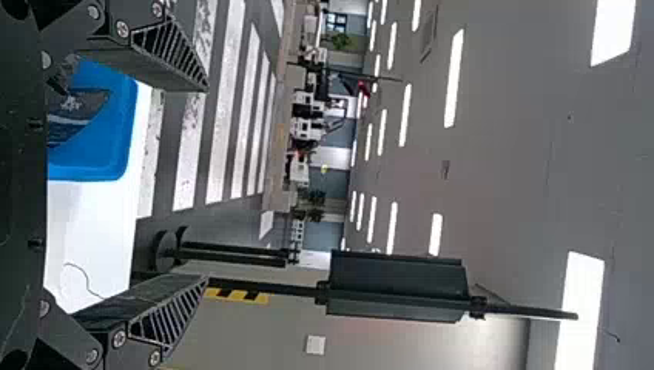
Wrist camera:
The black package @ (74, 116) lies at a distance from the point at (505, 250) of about 304 centimeters.
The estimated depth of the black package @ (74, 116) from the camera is 34 centimeters.
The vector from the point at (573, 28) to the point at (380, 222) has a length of 555 centimeters.
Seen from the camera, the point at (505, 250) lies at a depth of 276 centimeters.
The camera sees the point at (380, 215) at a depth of 756 centimeters.
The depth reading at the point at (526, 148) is 261 centimeters.
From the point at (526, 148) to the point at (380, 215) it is 506 centimeters.
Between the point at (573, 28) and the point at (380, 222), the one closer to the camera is the point at (573, 28).
